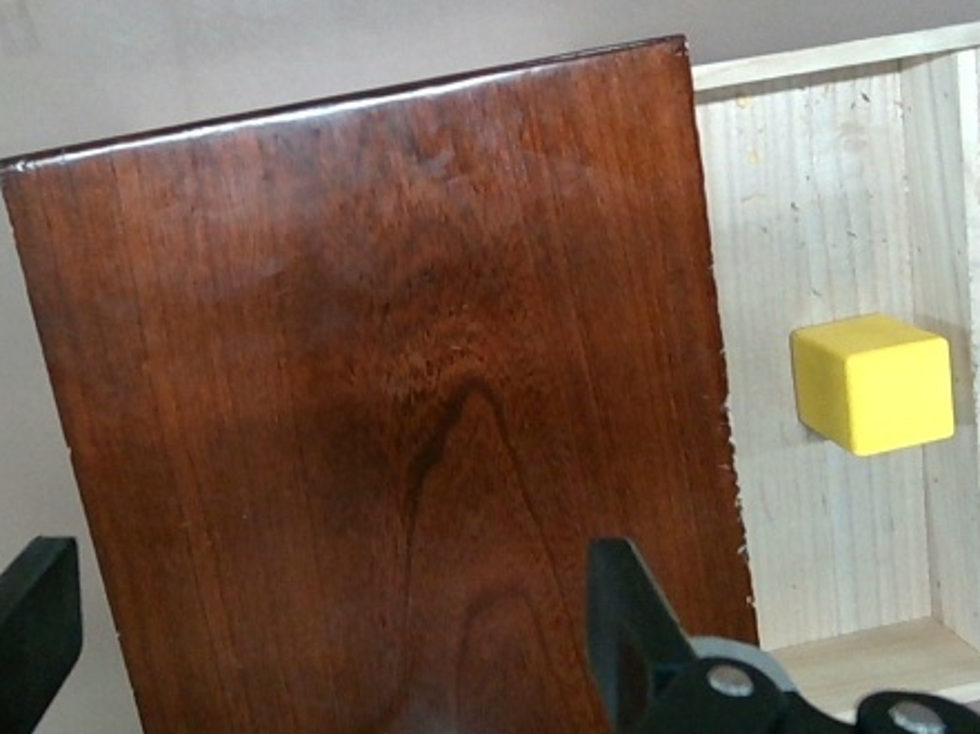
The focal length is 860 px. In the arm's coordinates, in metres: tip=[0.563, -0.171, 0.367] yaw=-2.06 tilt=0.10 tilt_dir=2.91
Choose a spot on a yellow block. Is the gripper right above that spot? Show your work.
Yellow block: pixel (867, 372)
Spot straight below the gripper: (350, 328)
Gap right in the image ≈ 0.230 m
Gap up in the image ≈ -0.041 m
Image right, in the arm's axes = (cos(yaw), sin(yaw)) = (cos(-2.06), sin(-2.06)) = (-0.470, -0.883)
Image up, in the arm's axes = (-sin(yaw), cos(yaw)) = (0.883, -0.470)
Move = gap right × image right + gap up × image up = 0.230 × (-0.470, -0.883) + (-0.041) × (0.883, -0.470) = (-0.144, -0.184) m
Goal = tip + move = (0.563, -0.171) + (-0.144, -0.184) = (0.419, -0.355) m
Distance to move = √((-0.144)² + (-0.184)²) = 0.234 m
Lined up (within 0.02 m)? 0.234 ≥ 0.02, so no
